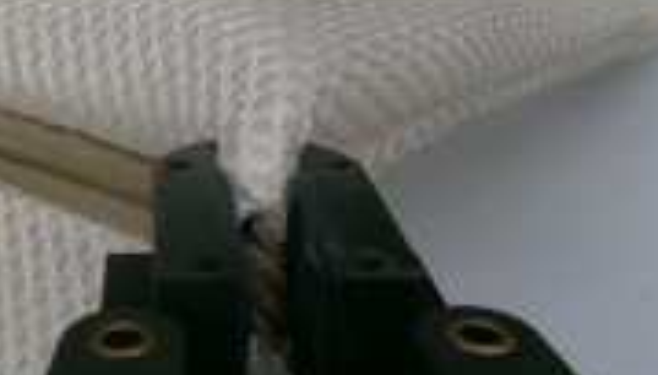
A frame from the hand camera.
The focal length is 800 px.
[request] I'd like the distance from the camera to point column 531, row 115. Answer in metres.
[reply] 0.256 metres
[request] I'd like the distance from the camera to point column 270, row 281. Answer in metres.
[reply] 0.099 metres
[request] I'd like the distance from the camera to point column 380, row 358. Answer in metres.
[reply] 0.081 metres
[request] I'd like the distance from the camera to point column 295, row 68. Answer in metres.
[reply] 0.128 metres
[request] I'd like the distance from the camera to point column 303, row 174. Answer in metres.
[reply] 0.101 metres
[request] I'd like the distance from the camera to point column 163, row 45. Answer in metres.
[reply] 0.139 metres
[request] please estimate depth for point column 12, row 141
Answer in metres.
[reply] 0.155 metres
